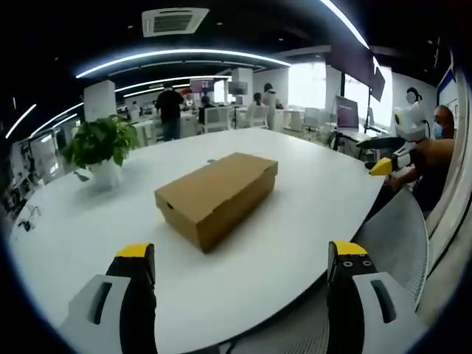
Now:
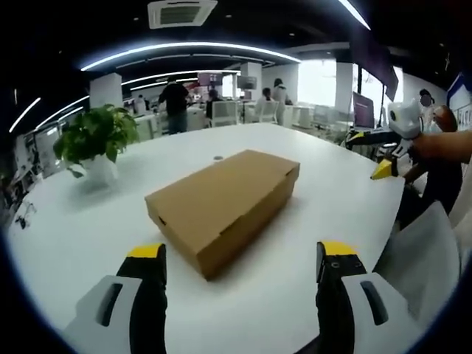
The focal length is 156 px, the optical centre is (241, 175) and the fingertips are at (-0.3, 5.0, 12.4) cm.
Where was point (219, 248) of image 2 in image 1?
[212, 223]
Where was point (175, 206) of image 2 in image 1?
[179, 195]
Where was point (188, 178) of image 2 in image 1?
[186, 177]
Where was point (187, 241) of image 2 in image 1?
[189, 216]
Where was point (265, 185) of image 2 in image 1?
[248, 178]
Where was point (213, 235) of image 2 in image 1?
[208, 211]
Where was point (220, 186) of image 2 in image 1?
[213, 181]
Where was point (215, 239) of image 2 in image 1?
[210, 214]
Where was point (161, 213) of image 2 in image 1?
[168, 200]
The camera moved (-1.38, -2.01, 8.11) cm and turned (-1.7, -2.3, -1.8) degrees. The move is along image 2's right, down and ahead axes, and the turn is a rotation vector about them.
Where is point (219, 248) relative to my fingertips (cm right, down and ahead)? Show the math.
Same point in image 1: (212, 223)
Lens distortion: too large to triangulate
Estimated depth ≈ 18.8 cm
Right of the camera ≈ -2.9 cm
Down from the camera ≈ 9.6 cm
Offset = (right, down, depth) - fingertips = (-2.9, 9.6, 18.8) - (-0.3, 5.0, 12.4) = (-2.6, 4.6, 6.4) cm
Is that point where the fingertips would close? no
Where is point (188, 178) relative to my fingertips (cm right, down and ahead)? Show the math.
Same point in image 1: (186, 177)
Lens distortion: small
Without the rotation = (186, 177) rotated by (1.7, 2.3, 1.8) degrees = (193, 171)
Parallax in y = 171 - 178 = -7 px, too small to triangulate
Estimated depth ≈ 29.0 cm
Right of the camera ≈ -10.3 cm
Down from the camera ≈ 0.6 cm
Offset = (right, down, depth) - fingertips = (-10.3, 0.6, 29.0) - (-0.3, 5.0, 12.4) = (-10.0, -4.4, 16.6) cm
Is that point where the fingertips would close? no
